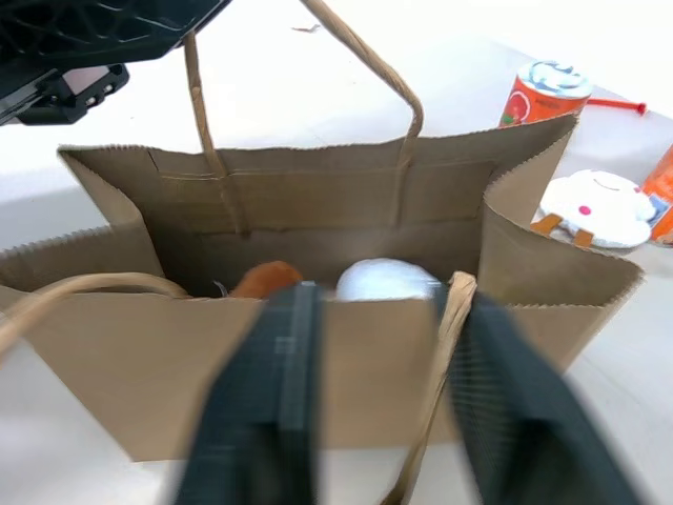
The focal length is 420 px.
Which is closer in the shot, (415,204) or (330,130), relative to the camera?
(415,204)

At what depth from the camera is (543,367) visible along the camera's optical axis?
0.07 metres

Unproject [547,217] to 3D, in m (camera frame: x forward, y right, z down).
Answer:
(0.343, 0.180, -0.030)

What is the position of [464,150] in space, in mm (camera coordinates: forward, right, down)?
(208, 67, -51)

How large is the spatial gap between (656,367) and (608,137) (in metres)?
0.30

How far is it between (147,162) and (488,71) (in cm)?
52.1

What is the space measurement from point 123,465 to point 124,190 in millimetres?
139

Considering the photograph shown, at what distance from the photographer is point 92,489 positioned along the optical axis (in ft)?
0.66

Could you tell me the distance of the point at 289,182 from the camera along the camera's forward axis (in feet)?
0.72

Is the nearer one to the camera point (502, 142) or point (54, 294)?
point (54, 294)

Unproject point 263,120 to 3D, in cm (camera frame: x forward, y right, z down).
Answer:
(44.8, -7.3, -14.3)

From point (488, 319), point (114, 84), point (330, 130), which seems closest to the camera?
point (488, 319)

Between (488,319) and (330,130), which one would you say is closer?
(488,319)

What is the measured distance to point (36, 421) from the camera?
220mm

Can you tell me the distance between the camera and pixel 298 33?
2.010 ft

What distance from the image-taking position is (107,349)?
0.13 meters

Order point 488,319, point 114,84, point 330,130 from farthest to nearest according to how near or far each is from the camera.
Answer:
1. point 330,130
2. point 114,84
3. point 488,319

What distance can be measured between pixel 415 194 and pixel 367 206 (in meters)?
0.03

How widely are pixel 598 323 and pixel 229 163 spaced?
170 mm

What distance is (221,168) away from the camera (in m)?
0.21

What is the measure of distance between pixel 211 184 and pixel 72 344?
110mm

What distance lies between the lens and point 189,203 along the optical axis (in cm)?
22.5

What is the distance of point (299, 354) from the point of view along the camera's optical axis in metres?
0.07
